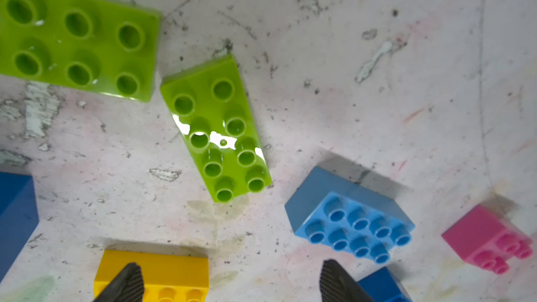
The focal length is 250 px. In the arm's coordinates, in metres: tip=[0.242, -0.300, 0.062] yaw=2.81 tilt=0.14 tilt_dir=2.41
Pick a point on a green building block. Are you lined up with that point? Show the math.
Green building block: pixel (37, 31)
Where the gripper would land: (222, 203)
Error right in the picture ~ -0.060 m
Error up in the picture ~ 0.077 m
Picture right, in the arm's axes = (cos(yaw), sin(yaw)) = (cos(2.81), sin(2.81)) = (-0.946, 0.326)
Picture up, in the arm's axes = (-sin(yaw), cos(yaw)) = (-0.326, -0.946)
Move = error right * picture right + error up * picture up = -0.060 * (-0.946, 0.326) + 0.077 * (-0.326, -0.946) = (0.032, -0.092) m
Target = tip + move = (0.242, -0.300) + (0.032, -0.092) = (0.274, -0.392) m
Distance to move = sqrt(0.032**2 + (-0.092)**2) = 0.097 m
Lined up (within 0.02 m)? 0.097 >= 0.02, so no
